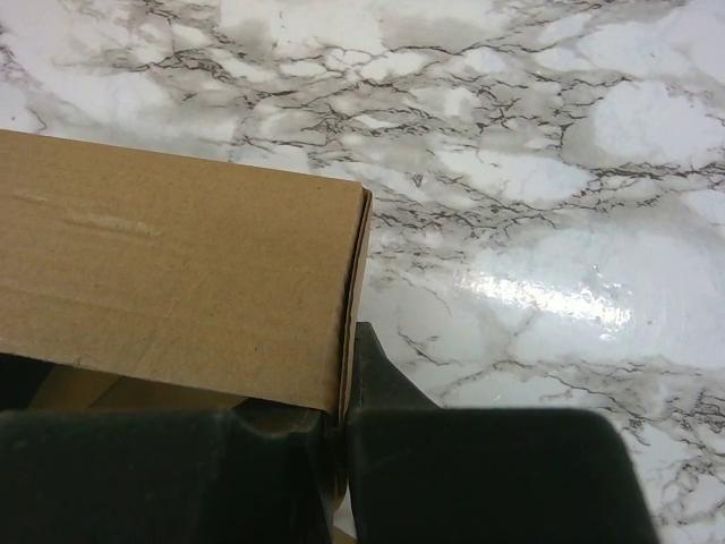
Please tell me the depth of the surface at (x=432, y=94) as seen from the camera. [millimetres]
231 mm

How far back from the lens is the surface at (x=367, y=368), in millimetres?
101 mm

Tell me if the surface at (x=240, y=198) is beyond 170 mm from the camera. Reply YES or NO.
NO

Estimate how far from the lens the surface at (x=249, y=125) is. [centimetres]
23.7 cm

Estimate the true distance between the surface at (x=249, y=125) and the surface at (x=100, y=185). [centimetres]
14.7 cm

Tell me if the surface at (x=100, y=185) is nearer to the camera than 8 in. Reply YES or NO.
YES

